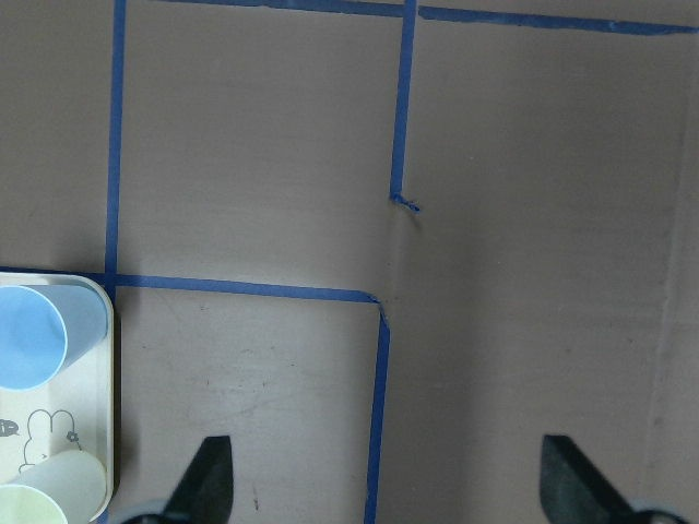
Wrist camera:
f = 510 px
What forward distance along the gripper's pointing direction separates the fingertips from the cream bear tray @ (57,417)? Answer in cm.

Estimated 28.2 cm.

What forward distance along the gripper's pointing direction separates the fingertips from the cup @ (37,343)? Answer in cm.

Estimated 25.8 cm.

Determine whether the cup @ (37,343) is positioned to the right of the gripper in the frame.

No

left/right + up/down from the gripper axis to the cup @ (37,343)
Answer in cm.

In gripper coordinates, pointing the fingers straight at the cup @ (37,343) calls for a shift of 27.5 cm left and 3.6 cm down.

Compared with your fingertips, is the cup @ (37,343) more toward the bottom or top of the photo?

The cup @ (37,343) is closer to the top edge than the fingertips.

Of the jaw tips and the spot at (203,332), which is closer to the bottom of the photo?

The jaw tips are nearer the bottom of the photo than the spot at (203,332).

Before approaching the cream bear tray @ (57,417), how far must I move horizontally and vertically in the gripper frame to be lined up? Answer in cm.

Aligning the claw with the cream bear tray @ (57,417) in the gripper's frame takes 27.7 cm left and 11.1 cm down.

